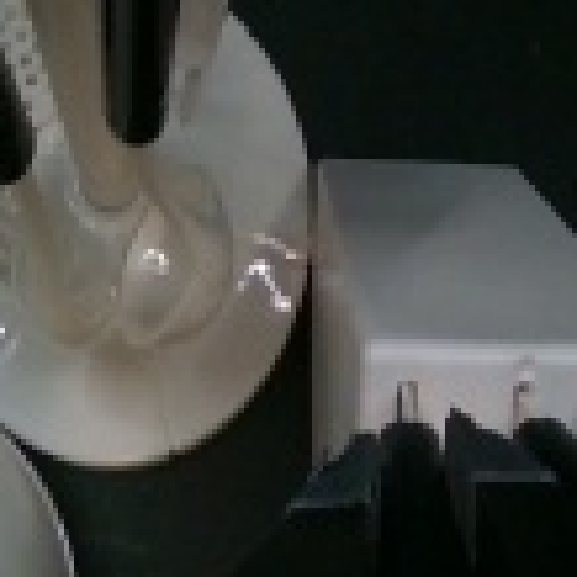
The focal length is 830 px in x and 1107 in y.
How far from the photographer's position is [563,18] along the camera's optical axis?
332 mm

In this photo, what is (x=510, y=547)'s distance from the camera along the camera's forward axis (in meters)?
0.096

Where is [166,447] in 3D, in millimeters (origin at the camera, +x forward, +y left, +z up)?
(274, 39, -39)

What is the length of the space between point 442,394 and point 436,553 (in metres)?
0.057

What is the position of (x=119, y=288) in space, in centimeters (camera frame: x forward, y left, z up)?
(23.4, 4.6, 0.0)

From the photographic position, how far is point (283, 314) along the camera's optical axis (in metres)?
0.286

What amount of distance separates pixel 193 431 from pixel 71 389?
0.040m

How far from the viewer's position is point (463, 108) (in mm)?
321

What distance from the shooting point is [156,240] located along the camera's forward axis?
223 mm

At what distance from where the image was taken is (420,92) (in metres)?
0.321

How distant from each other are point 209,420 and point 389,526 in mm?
169

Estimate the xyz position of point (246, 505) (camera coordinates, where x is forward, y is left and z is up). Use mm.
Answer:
(284, 14, -56)

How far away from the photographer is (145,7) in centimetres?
13.3

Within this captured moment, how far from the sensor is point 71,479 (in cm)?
27.9

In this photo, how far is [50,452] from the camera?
0.893 feet
